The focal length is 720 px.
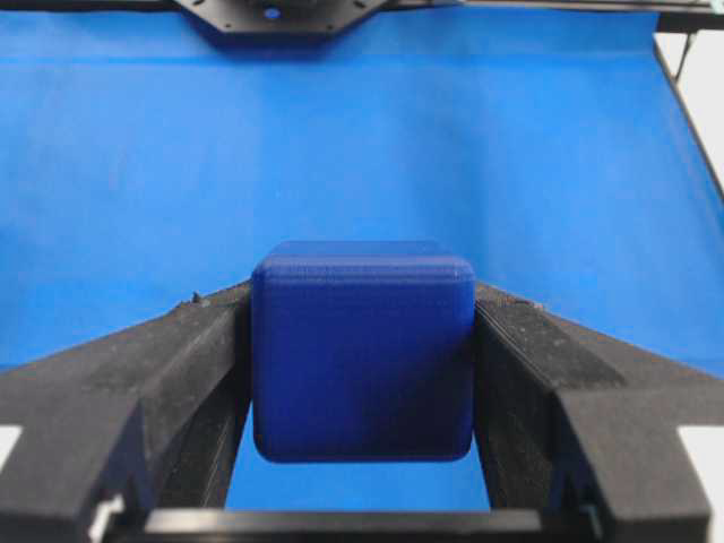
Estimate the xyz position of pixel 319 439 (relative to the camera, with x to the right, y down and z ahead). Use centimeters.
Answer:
(-0.6, 3.4, 13.9)

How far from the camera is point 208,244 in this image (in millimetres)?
463

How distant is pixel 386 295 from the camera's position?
5.35 inches

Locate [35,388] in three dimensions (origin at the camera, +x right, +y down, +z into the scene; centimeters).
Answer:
(-4.1, 1.6, 9.4)

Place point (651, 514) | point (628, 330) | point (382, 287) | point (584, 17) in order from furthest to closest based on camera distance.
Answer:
point (584, 17)
point (628, 330)
point (382, 287)
point (651, 514)

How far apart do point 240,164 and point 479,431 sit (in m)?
0.388

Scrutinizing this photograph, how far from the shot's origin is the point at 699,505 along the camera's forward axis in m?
0.085

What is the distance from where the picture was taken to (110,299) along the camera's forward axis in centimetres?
43.6

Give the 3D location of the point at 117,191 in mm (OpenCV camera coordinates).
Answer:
(-156, -50, 484)

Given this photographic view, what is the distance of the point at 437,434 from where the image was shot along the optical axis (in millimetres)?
139

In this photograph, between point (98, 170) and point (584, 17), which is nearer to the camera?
point (98, 170)

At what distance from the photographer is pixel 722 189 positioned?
51.0 centimetres

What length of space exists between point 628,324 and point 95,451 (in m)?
0.410

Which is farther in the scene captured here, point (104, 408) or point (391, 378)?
point (391, 378)

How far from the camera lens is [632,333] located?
441 millimetres

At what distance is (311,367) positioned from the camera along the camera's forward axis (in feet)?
0.453

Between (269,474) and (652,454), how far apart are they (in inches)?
12.34

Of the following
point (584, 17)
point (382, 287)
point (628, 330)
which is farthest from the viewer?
point (584, 17)

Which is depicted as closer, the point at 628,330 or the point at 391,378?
the point at 391,378

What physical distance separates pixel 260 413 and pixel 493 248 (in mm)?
354

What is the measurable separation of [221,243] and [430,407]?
1.124 feet

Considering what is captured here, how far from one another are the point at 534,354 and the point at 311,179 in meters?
0.400

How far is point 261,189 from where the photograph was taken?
1.615ft
